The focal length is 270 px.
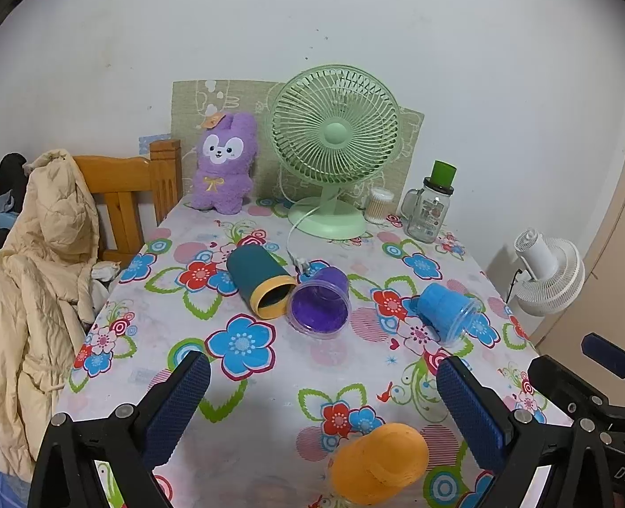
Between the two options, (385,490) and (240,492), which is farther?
(240,492)

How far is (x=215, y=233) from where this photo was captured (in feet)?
1.637

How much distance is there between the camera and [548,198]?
70.3cm

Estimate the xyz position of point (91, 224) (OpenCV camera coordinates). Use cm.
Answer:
(-61.8, -9.6, 57.5)

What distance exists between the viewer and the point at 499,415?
0.195 feet

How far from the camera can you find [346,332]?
1.140ft

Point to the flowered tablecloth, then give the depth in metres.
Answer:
[274,392], 0.261 metres

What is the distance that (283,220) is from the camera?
58.3cm

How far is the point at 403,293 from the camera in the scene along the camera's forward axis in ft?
1.427

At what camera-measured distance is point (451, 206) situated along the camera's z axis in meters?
0.718

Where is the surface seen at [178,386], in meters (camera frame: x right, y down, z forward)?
(-0.048, 0.046, 0.080)

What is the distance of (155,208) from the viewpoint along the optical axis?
1.978 ft

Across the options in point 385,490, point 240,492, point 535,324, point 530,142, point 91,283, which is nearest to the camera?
point 385,490

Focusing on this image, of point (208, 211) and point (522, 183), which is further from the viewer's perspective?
point (522, 183)

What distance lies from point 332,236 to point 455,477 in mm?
460

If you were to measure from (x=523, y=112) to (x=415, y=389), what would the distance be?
0.817m

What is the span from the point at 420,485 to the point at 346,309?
0.215 m

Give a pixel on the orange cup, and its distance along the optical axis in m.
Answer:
[378, 465], 0.141 m

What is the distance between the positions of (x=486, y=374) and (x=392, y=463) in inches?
10.01
